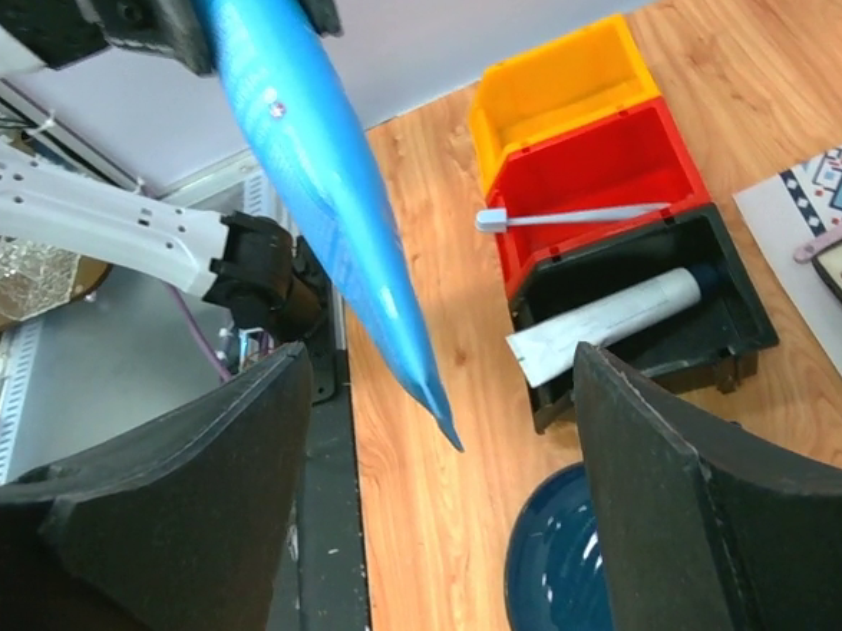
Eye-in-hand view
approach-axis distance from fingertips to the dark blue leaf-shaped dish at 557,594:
25 millimeters
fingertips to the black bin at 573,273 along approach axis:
247 millimeters
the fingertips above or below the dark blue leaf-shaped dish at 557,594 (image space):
above
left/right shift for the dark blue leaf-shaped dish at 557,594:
85 millimeters to the right
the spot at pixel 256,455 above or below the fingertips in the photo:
below
